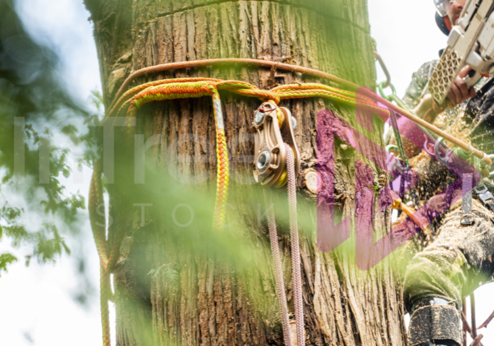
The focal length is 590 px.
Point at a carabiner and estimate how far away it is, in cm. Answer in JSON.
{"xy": [384, 69], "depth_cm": 166.5}
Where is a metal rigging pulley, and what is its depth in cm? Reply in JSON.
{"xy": [273, 144], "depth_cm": 136.1}
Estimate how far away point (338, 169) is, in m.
1.433
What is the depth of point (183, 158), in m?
1.426
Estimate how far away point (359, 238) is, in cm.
143.5
